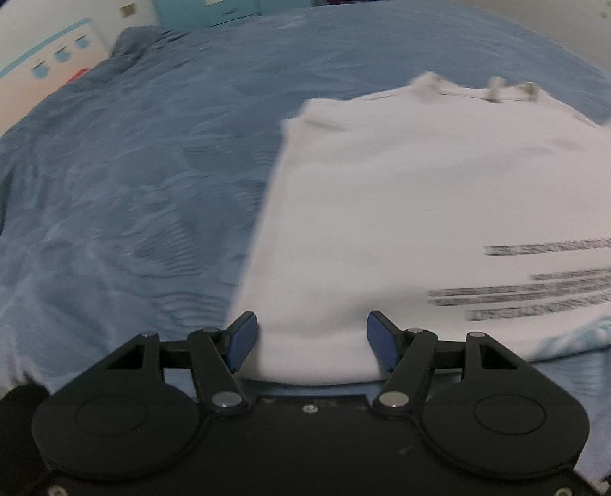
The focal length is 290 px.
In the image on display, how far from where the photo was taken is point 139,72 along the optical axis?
2.261 feet

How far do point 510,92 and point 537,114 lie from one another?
0.192 ft

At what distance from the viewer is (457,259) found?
157 mm

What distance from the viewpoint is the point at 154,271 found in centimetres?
21.3

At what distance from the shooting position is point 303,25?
63.3 centimetres

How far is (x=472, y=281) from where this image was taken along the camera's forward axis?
149 mm

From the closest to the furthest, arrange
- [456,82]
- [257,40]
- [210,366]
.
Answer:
[210,366]
[456,82]
[257,40]

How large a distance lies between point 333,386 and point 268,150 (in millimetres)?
232

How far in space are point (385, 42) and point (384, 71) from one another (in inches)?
6.75

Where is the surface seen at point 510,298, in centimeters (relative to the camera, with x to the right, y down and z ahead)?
(11.6, 2.4, 13.7)

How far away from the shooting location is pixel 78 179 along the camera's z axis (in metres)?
0.363

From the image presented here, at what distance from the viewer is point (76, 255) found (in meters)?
0.232

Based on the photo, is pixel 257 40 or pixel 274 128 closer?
pixel 274 128

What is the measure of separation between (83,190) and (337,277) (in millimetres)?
416

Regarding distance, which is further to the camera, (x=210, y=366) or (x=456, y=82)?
(x=456, y=82)

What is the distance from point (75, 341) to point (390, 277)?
0.827ft

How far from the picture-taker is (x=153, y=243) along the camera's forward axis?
228 millimetres

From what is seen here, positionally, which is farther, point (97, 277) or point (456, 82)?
point (456, 82)

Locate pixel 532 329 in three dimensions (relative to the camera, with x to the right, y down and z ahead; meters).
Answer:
(0.124, 0.041, 0.122)

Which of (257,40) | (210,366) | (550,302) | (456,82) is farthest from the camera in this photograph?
(257,40)

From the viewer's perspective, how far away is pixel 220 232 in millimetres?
218

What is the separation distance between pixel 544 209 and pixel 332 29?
0.669 m

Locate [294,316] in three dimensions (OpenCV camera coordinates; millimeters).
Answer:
(-9, 32, 152)
